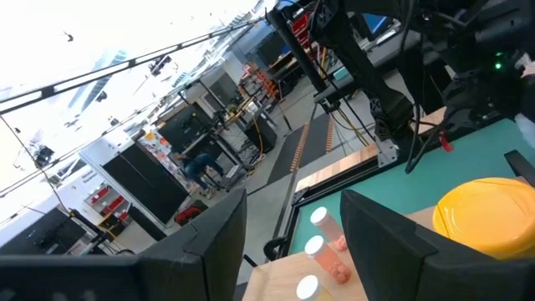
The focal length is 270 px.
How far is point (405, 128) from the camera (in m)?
0.634
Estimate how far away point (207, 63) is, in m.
5.062
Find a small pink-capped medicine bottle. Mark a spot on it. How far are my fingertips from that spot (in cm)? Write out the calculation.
Where the fingertips would meet: at (295, 200), depth ≈ 11.0 cm
Small pink-capped medicine bottle: at (318, 250), depth ≈ 31.3 cm
Ahead = object depth - fingertip depth = 31.3 - 11.0 = 20.3 cm
Right of the fingertips ≈ 4.7 cm
Down from the fingertips ≈ 9.4 cm
Total distance = √(ahead² + right² + down²) = √(20.3² + 4.7² + 9.4²) = 22.9 cm
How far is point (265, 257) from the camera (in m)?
2.363
